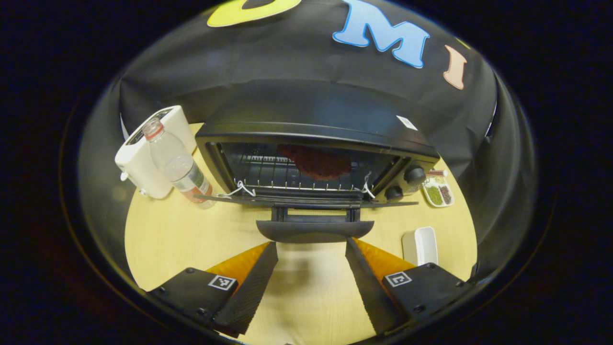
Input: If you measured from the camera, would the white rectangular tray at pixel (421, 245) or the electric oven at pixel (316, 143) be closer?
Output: electric oven
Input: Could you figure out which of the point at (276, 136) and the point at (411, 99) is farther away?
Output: point at (411, 99)
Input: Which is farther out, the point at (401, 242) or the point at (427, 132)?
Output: point at (427, 132)
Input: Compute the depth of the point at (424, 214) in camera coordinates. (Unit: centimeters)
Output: 30
